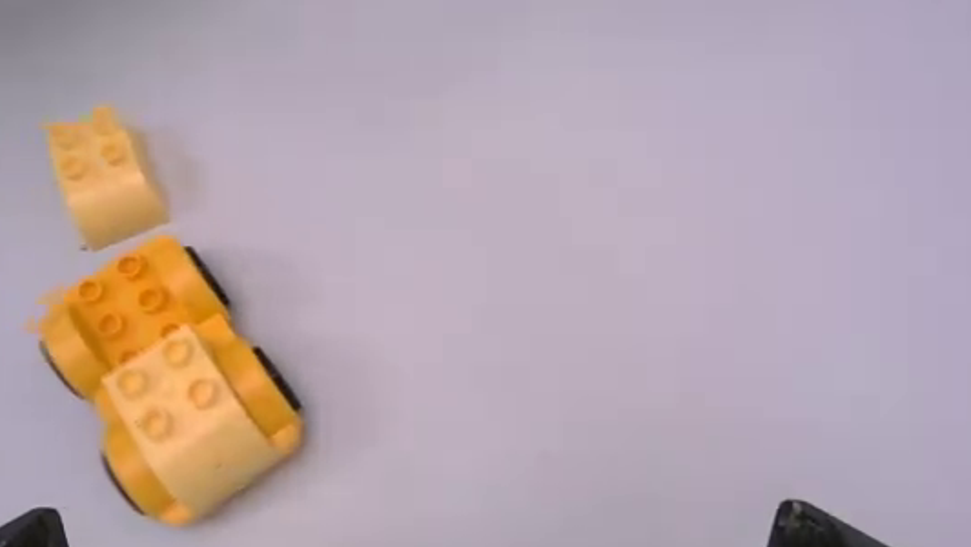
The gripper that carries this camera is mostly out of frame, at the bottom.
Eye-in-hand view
From the tips of the fingers, how far forward along the approach axis is the small yellow studded plastic block at pixel (115, 203)?
18.8 cm.
Find: distance between gripper tips and the pale yellow block at pixel (201, 443).
13.6 cm.
How far across, left or right, is the small yellow studded plastic block at pixel (115, 203) from the jaws?
Left by 11.6 cm.
